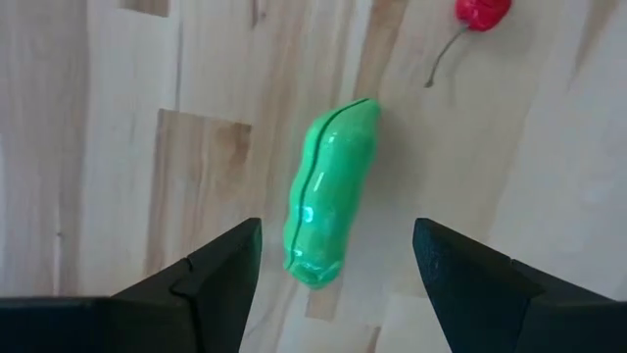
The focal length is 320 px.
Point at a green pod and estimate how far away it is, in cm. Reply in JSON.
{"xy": [332, 191], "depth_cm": 13.3}
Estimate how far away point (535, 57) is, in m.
0.154
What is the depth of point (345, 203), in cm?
13.6
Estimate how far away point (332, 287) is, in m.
0.175
